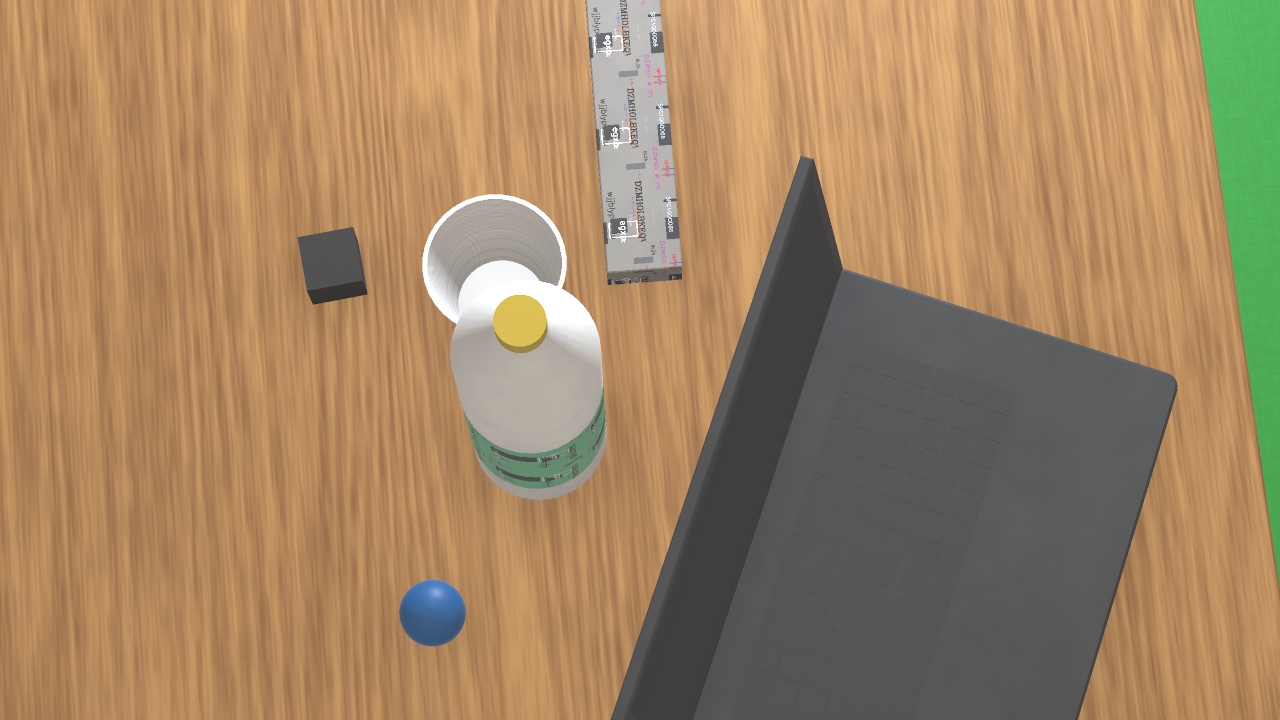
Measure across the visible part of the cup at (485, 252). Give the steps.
Real size ≈ 8.9 cm
Edges: (423, 275), (556, 228)
Apparent size = √((556 - 423)² + (275 - 228)²) = 141 px
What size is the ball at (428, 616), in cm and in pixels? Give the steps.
Real size ≈ 4.2 cm
Edges: (409, 636), (455, 589)
Apparent size = √((455 - 409)² + (636 - 589)²) = 66 px
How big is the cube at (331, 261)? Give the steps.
Real size ≈ 4.5 cm
Edges: (326, 232), (338, 299)
Apparent size = √((338 - 326)² + (299 - 232)²) = 68 px
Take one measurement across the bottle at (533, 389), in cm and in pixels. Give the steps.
Real size ≈ 8.3 cm
Edges: (459, 396), (602, 383)
Apparent size = √((602 - 459)² + (396 - 383)²) = 144 px
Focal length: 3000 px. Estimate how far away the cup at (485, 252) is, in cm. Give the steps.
Depth = focal length · real size / apparent size = 3000 · 8.9 / 141 = 189.4 cm
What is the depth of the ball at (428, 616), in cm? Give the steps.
Depth = focal length · real size / apparent size = 3000 · 4.2 / 66 = 190.9 cm
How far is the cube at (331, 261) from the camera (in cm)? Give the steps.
Depth = focal length · real size / apparent size = 3000 · 4.5 / 68 = 198.5 cm
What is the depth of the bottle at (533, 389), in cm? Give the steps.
Depth = focal length · real size / apparent size = 3000 · 8.3 / 144 = 172.9 cm
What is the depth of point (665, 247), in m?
1.969
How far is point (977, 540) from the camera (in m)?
1.945
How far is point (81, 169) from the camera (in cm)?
201.6
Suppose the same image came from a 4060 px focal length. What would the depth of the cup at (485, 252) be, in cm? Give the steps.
Depth = focal length · real size / apparent size = 4060 · 8.9 / 141 = 256.3 cm
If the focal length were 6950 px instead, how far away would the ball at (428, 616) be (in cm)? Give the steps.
Depth = focal length · real size / apparent size = 6950 · 4.2 / 66 = 442.3 cm
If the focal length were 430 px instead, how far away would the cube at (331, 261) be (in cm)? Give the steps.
Depth = focal length · real size / apparent size = 430 · 4.5 / 68 = 28.5 cm
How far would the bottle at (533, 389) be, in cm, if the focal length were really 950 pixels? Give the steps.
Depth = focal length · real size / apparent size = 950 · 8.3 / 144 = 54.8 cm
